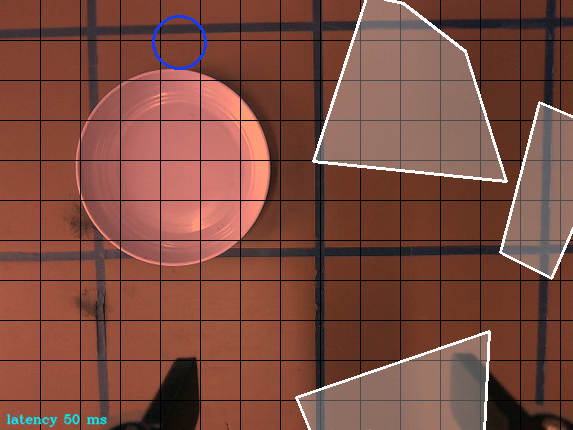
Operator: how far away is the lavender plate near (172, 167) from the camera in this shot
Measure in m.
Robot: 0.445 metres
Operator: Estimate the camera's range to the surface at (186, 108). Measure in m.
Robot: 0.439 metres
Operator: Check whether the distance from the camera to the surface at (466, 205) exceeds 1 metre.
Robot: No
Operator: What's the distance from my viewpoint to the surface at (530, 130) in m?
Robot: 0.438 metres
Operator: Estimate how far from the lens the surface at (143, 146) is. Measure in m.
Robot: 0.442 metres
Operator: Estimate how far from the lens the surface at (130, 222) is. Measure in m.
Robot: 0.445 metres
